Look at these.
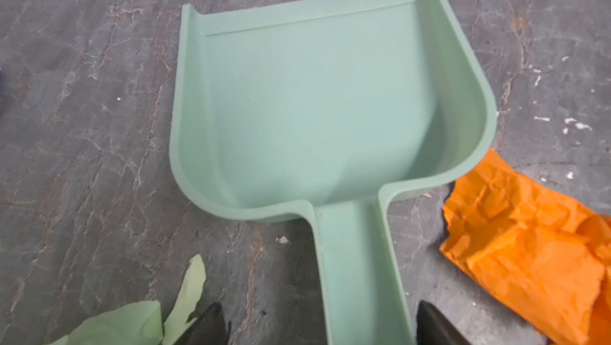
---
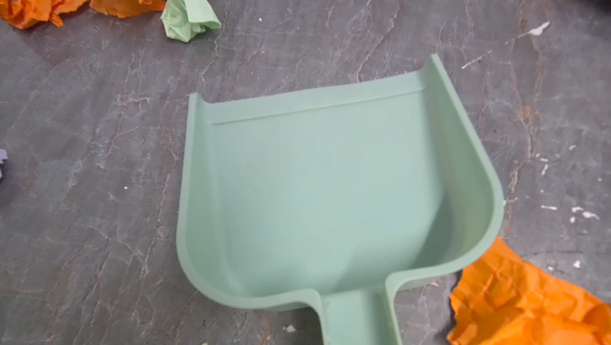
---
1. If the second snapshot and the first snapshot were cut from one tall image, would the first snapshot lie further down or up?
Down.
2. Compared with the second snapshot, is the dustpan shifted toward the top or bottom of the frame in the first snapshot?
Top.
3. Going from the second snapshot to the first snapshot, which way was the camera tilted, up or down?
Down.
